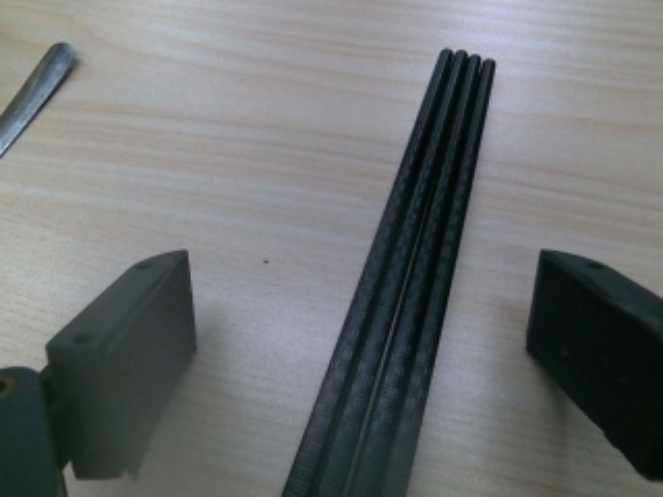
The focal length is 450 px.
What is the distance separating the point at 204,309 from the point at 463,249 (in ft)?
0.218

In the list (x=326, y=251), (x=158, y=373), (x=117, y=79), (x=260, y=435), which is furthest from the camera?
(x=117, y=79)

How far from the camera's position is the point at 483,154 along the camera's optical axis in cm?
13.2

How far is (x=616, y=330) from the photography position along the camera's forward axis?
2.70 inches

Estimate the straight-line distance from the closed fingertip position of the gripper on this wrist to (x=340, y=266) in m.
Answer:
0.004

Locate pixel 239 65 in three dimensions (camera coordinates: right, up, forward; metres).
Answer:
(-0.031, 0.061, 0.149)

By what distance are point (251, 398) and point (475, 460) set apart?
0.048 m

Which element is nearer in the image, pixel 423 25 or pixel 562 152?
pixel 562 152

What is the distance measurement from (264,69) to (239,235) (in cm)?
6.4

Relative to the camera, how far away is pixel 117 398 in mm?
59

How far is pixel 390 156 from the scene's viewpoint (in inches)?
5.15

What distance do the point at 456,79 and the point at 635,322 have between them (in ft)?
0.329

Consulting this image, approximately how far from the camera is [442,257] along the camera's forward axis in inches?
4.39

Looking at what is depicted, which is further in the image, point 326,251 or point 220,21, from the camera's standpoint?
point 220,21

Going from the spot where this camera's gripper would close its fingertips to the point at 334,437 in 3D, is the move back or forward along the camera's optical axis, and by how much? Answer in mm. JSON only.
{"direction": "back", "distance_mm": 21}

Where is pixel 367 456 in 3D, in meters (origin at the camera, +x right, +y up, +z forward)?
(0.007, -0.041, 0.089)

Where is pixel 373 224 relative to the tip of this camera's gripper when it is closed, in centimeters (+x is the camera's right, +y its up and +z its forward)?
(0.5, 1.3, 0.7)

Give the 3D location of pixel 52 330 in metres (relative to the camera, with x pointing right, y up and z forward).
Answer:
(-0.066, -0.019, 0.104)

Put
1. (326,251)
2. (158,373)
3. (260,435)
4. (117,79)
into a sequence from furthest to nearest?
1. (117,79)
2. (326,251)
3. (260,435)
4. (158,373)

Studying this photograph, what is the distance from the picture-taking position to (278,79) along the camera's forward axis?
0.146m

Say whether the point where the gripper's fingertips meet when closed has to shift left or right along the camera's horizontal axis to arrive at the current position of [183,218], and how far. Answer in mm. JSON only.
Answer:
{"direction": "left", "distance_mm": 46}

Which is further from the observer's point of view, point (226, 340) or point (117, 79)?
point (117, 79)

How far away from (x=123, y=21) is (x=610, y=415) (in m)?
0.184

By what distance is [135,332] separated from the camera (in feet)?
0.208

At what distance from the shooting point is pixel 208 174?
0.127 metres

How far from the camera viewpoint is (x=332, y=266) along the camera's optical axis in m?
0.114

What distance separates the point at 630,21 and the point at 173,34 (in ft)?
0.535
